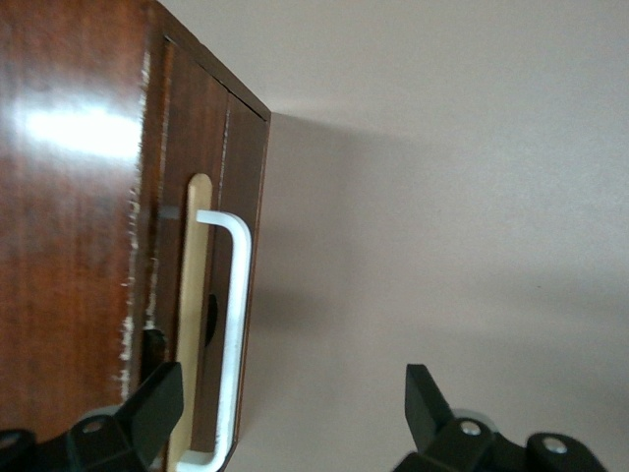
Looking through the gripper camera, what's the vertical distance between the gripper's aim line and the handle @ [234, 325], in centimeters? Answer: 0.6 centimeters up.
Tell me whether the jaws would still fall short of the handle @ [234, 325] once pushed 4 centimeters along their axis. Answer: Yes
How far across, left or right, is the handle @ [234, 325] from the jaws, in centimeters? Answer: Close to 3.9 centimeters to the left.
